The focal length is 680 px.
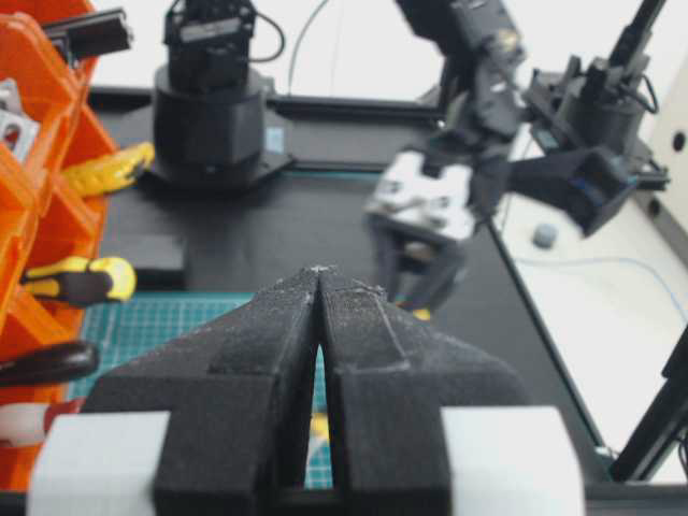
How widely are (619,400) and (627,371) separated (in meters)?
0.100

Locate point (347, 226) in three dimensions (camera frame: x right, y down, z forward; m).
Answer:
(0.017, -0.028, 0.708)

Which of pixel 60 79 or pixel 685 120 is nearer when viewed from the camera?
pixel 60 79

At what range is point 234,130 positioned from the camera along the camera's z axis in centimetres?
70.6

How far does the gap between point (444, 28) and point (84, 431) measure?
0.437 meters

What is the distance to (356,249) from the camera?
0.674m

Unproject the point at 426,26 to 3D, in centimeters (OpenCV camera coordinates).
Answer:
(6.4, -15.3, 46.1)

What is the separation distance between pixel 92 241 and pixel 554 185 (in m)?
0.312

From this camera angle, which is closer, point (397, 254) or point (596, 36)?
point (397, 254)

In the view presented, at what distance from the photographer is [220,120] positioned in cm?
69.3

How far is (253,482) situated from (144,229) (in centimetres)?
62.2

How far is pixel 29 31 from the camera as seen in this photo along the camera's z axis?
1.290ft

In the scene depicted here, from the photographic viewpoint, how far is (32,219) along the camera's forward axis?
34.7cm

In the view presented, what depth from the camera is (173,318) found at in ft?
1.869

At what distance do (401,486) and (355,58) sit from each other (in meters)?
1.945

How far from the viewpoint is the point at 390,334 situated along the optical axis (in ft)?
0.238

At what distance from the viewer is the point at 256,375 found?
2.43 inches

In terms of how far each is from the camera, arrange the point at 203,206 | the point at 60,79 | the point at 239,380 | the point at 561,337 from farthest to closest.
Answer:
1. the point at 561,337
2. the point at 203,206
3. the point at 60,79
4. the point at 239,380

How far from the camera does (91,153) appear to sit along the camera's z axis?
51.4 centimetres

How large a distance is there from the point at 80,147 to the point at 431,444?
504mm

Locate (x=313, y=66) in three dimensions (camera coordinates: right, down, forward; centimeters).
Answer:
(-5.1, -53.1, 193.5)

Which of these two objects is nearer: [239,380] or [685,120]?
[239,380]

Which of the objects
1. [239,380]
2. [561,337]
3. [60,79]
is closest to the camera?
[239,380]
